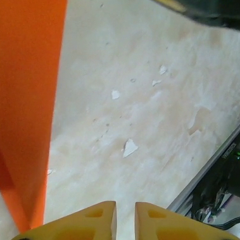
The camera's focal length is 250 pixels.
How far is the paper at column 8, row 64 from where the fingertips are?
0.070 m
